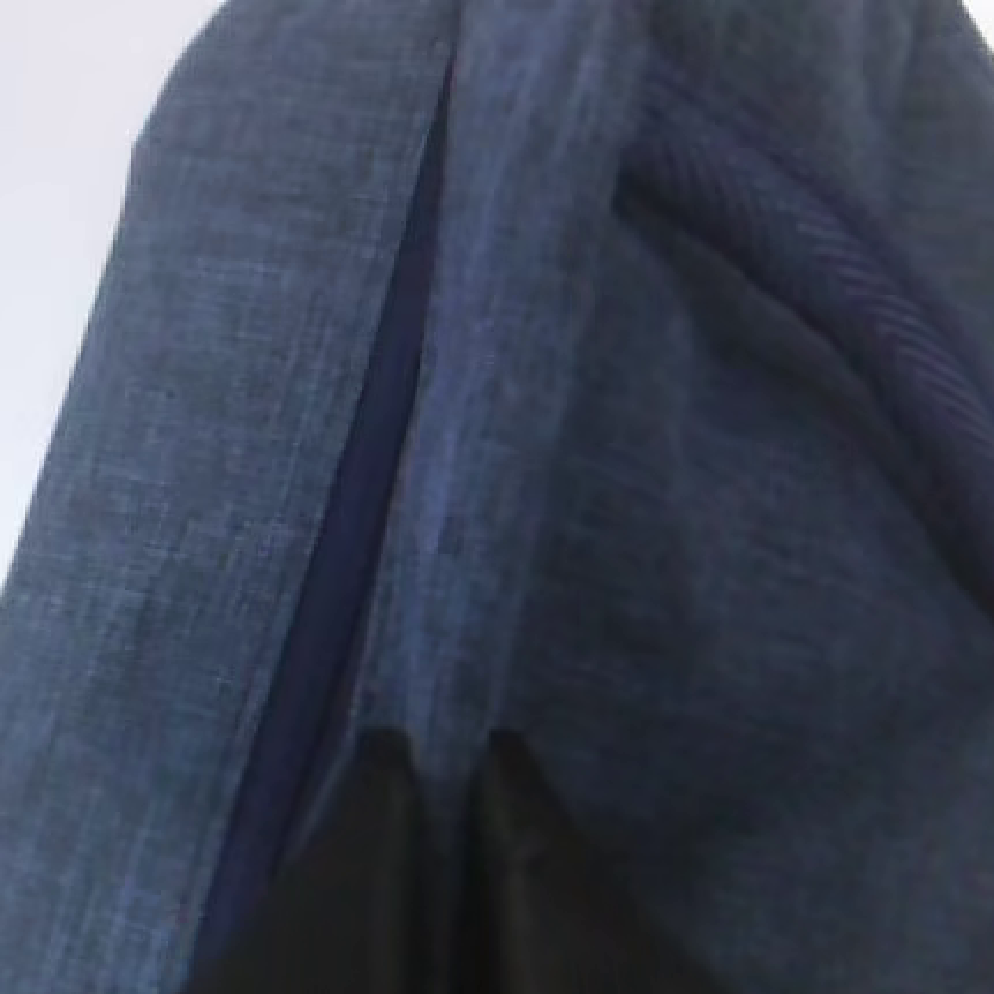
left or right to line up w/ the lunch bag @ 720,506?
Right.
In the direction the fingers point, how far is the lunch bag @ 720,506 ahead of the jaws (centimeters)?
~2.1 cm.
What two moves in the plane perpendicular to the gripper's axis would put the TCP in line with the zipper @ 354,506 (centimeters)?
0.9 cm left, 3.7 cm up.
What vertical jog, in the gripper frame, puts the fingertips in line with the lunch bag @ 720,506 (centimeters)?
3.1 cm up.
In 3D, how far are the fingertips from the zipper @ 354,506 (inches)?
~1.5 in.
